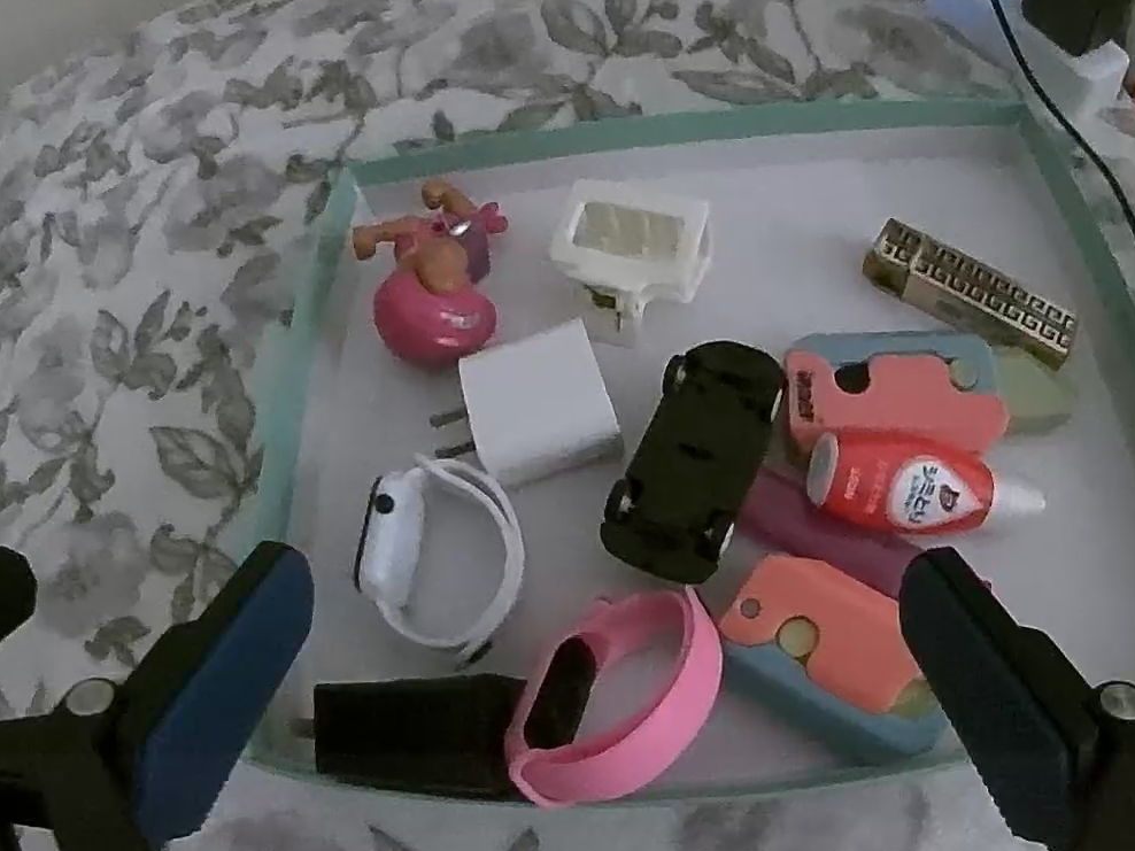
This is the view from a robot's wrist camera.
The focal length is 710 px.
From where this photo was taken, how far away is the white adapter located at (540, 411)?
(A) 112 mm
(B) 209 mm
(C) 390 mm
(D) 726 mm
(B)
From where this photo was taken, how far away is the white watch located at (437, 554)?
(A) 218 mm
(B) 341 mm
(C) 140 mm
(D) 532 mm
(A)
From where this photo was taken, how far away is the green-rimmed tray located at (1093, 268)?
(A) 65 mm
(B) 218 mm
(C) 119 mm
(B)
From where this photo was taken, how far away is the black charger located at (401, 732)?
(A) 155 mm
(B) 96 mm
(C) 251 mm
(A)
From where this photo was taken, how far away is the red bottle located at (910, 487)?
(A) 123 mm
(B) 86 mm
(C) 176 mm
(C)
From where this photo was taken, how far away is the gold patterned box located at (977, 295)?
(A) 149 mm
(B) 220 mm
(B)
